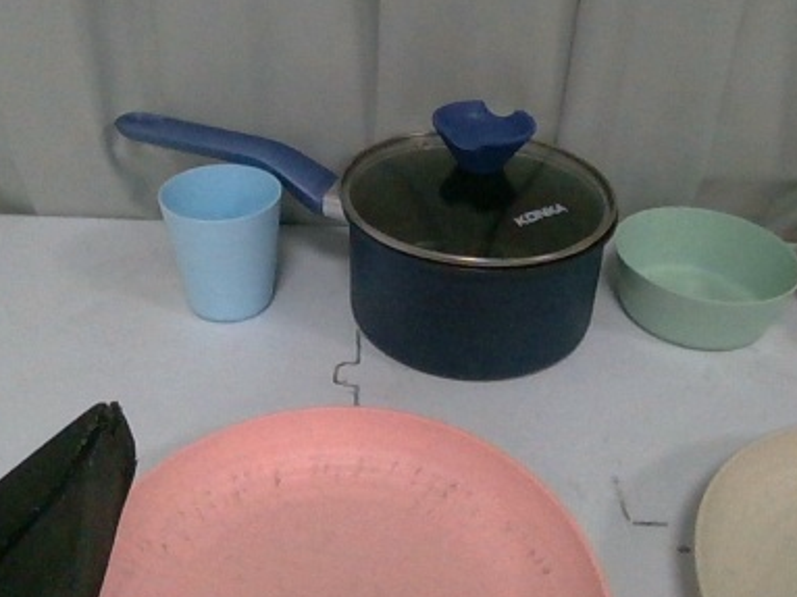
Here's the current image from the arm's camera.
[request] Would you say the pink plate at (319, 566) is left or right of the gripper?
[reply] left
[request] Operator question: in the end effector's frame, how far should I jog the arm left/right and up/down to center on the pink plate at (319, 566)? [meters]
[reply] 0.035 m left, 0.256 m down
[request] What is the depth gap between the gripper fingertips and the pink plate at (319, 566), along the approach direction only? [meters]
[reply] 0.180 m
